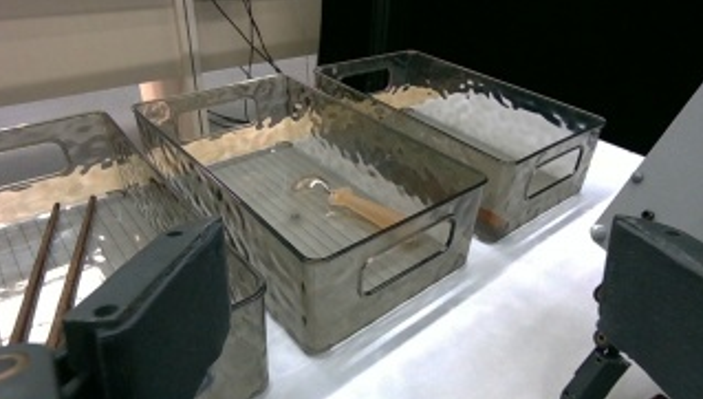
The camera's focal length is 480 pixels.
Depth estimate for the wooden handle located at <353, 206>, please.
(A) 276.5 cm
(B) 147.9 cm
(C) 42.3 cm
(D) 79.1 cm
(C) 42.3 cm
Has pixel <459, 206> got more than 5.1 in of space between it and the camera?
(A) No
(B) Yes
(B) Yes
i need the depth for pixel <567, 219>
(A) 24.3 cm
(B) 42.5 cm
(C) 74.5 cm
(B) 42.5 cm
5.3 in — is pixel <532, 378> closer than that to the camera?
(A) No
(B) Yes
(A) No
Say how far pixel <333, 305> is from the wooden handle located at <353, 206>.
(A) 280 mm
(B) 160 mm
(B) 160 mm
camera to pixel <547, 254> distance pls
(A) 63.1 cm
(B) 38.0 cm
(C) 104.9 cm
(B) 38.0 cm
